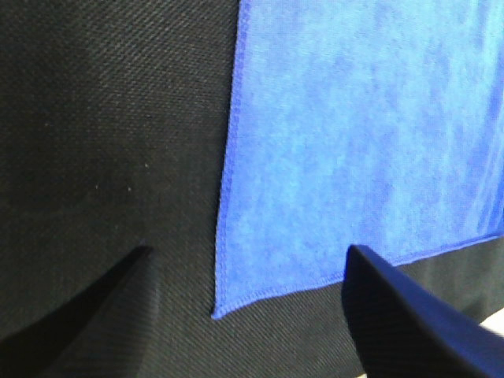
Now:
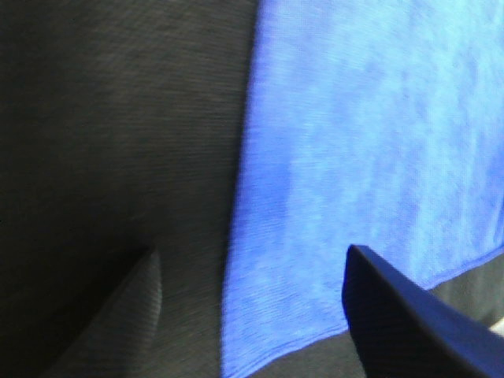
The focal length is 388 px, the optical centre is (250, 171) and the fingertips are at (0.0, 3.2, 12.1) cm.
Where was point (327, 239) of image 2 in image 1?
[305, 204]
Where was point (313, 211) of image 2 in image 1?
[291, 179]
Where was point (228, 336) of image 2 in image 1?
[219, 273]
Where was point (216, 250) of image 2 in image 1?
[208, 200]
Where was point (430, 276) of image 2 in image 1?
[408, 253]
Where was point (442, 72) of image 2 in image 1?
[412, 67]
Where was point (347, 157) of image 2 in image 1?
[321, 136]
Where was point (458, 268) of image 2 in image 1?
[437, 249]
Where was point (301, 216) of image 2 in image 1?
[280, 181]
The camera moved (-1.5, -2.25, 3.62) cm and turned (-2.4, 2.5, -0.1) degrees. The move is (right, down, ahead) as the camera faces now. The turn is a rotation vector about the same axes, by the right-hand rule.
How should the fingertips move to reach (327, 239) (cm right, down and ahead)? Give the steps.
Same point in image 1: (305, 204)
Lens distortion: small
With the camera's turn undone = (305, 204) rotated by (2.4, -2.5, 0.1) degrees = (288, 188)
Shift in y = 188 - 239 = -51 px
Pixels from centre = 188 - 171 = 17 px
Depth = (focal length * move down - pixels from centre * move ahead) / shift = (388 * (-2.25) - 17 * 3.62) / (-51) = (-873 - 61.54) / (-51) = -934.54 / (-51) = 18.3 cm
Right of the camera = (x - centre x) * depth / focal length = (327 - 250) * 18.3 / 388 = 3.6 cm
Down from the camera = (y - centre y) * depth / focal length = (239 - 171) * 18.3 / 388 = 3.2 cm
From the fingertips = (right, down, depth) - fingertips = (3.6, 3.2, 18.3) - (0.0, 3.2, 12.1) = (3.6, 0.0, 6.2) cm
Between the fingers? no
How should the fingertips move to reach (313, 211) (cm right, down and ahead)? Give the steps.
Same point in image 1: (291, 179)
Lens distortion: small
With the camera's turn undone = (291, 179) rotated by (2.4, -2.5, 0.1) degrees = (274, 163)
Shift in y = 163 - 211 = -48 px
Pixels from centre = 163 - 171 = -8 px
Depth = (focal length * move down - pixels from centre * move ahead) / shift = (388 * (-2.25) - (-8) * 3.62) / (-48) = (-873 - (-28.96)) / (-48) = -844.04 / (-48) = 17.6 cm
Right of the camera = (x - centre x) * depth / focal length = (313 - 250) * 17.6 / 388 = 2.9 cm
Down from the camera = (y - centre y) * depth / focal length = (211 - 171) * 17.6 / 388 = 1.8 cm
From the fingertips = (right, down, depth) - fingertips = (2.9, 1.8, 17.6) - (0.0, 3.2, 12.1) = (2.9, -1.4, 5.5) cm
Between the fingers? no
